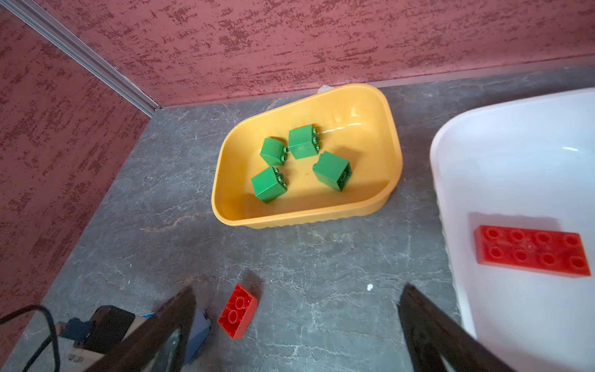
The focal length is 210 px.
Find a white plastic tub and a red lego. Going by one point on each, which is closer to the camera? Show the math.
White plastic tub: at (513, 152), depth ≈ 22.1 cm
Red lego: at (525, 254), depth ≈ 17.5 cm
Comparison: 17.5 < 22.1
Closer: red lego
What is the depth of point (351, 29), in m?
0.305
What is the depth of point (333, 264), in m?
0.257
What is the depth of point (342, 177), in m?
0.274
